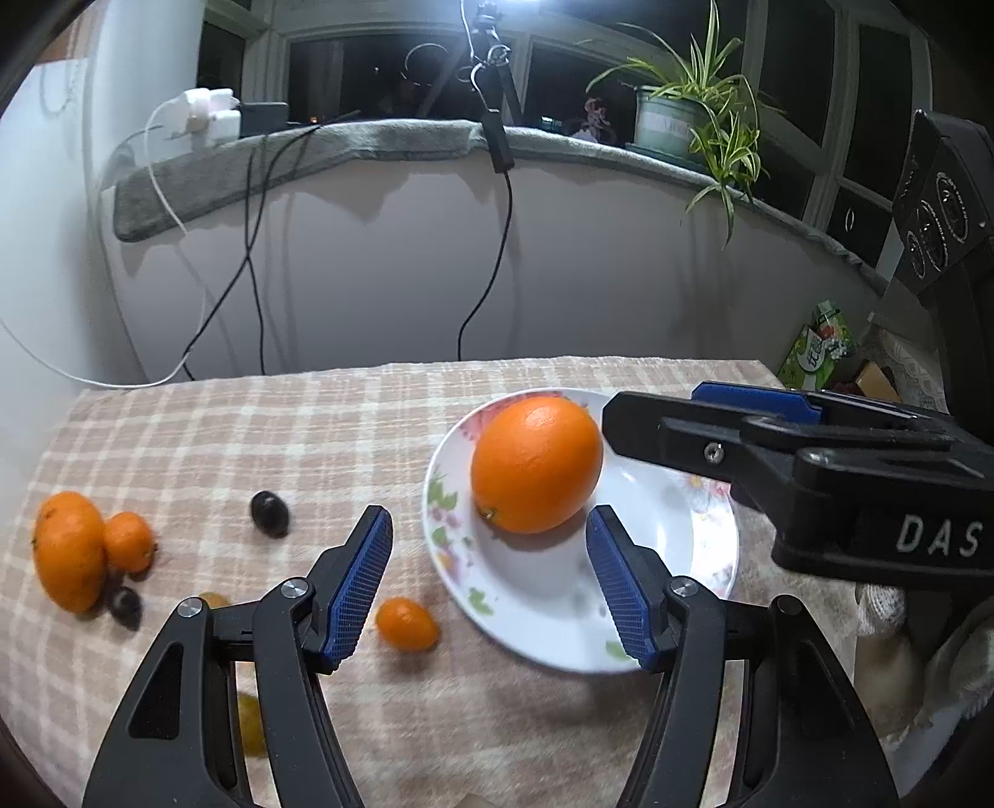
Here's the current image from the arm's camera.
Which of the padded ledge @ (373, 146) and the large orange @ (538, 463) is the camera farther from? padded ledge
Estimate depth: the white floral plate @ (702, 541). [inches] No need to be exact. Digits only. 7
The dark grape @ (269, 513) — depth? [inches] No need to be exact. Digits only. 7
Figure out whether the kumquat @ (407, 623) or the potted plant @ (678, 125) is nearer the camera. kumquat
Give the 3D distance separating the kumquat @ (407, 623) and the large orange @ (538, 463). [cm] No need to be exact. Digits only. 9
